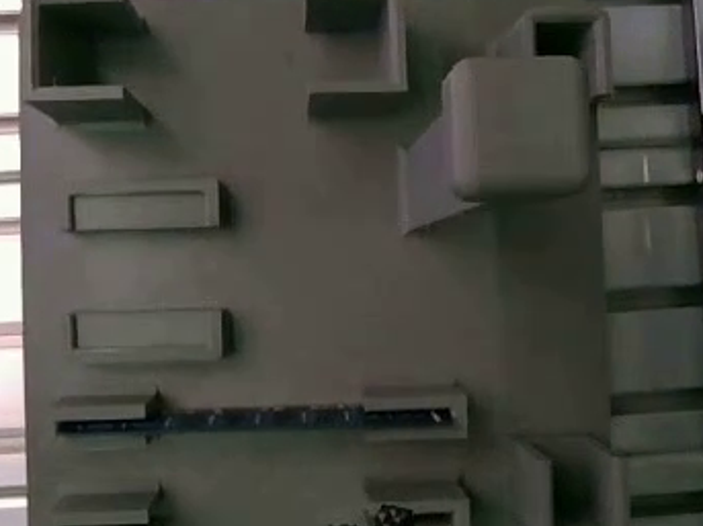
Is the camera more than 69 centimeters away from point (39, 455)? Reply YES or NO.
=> NO
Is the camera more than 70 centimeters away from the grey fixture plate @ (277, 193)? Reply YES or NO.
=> NO
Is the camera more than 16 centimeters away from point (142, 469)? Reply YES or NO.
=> YES
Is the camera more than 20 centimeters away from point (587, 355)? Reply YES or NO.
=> YES
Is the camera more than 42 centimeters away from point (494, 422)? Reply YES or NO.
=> NO
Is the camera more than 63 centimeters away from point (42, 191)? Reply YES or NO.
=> NO
